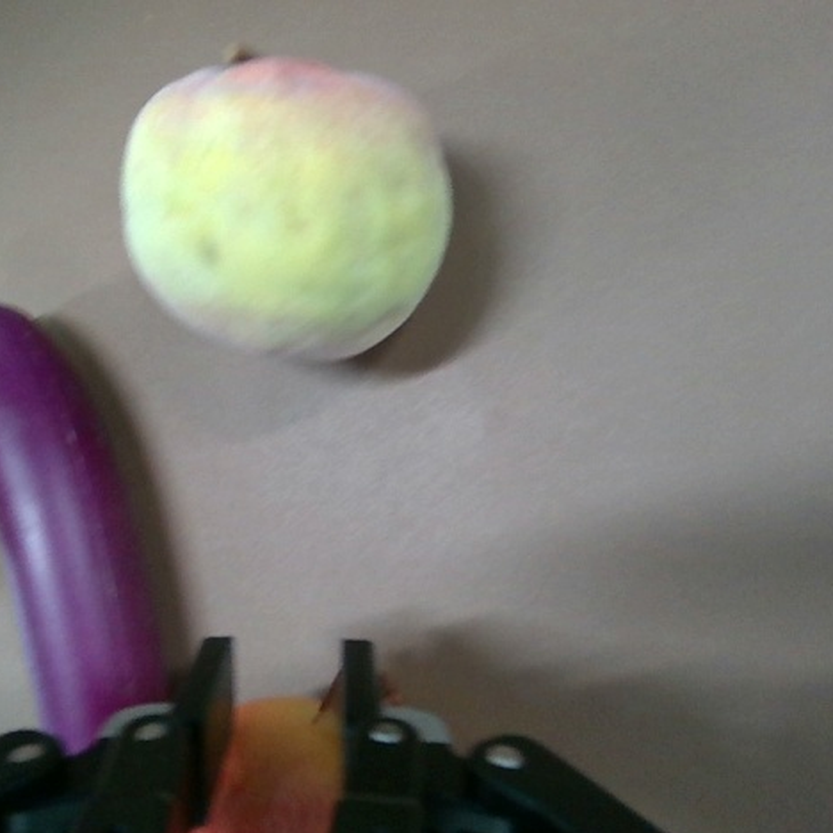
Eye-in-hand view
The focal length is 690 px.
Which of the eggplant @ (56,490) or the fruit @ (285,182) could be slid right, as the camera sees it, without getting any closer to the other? the fruit
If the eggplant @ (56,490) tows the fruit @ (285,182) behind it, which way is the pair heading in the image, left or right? left
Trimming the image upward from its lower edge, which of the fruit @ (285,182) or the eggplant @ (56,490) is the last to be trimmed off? the fruit
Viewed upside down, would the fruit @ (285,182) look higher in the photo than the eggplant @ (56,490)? no
